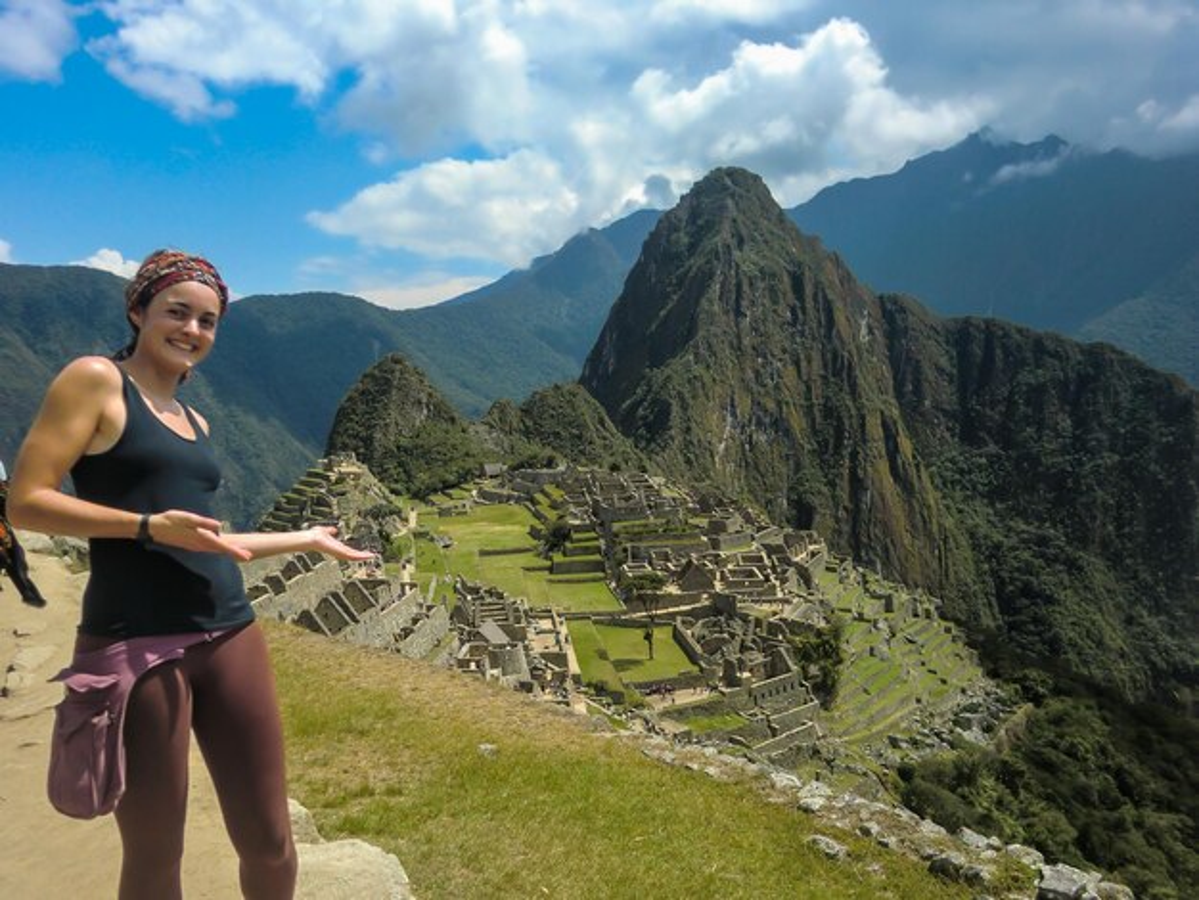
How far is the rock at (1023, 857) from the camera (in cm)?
713.7
